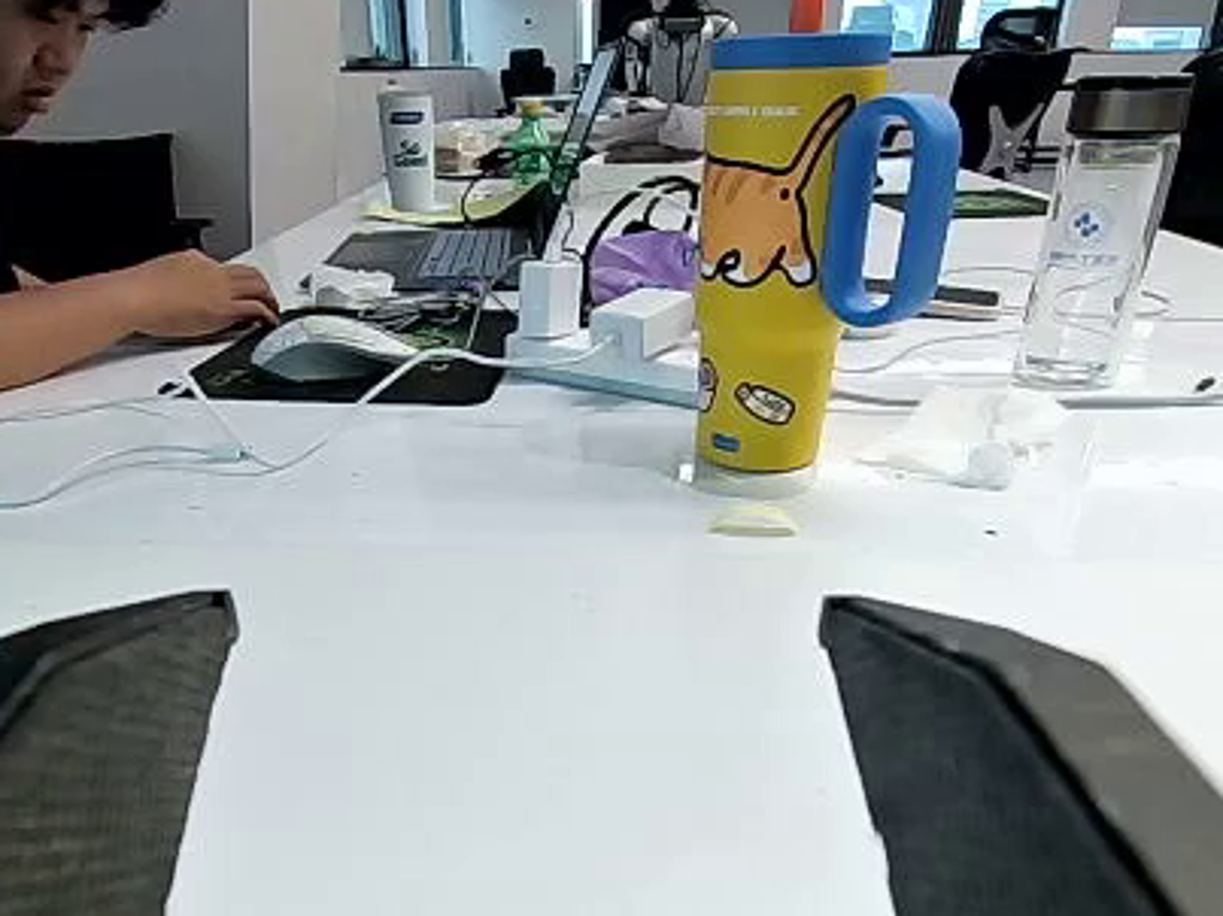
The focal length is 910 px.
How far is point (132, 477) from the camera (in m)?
0.515
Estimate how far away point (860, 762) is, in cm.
9.1
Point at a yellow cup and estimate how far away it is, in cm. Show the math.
Position in the image: (796, 110)
Edges: (820, 437), (835, 34)
Span in the image = sqrt((835 - 820)^2 + (437 - 34)^2) = 403 px
True span: about 19.3 cm
Depth = focal length * true span / span in the image = 910 * 19.3 / 403 = 43.6 cm
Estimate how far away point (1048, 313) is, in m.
0.618
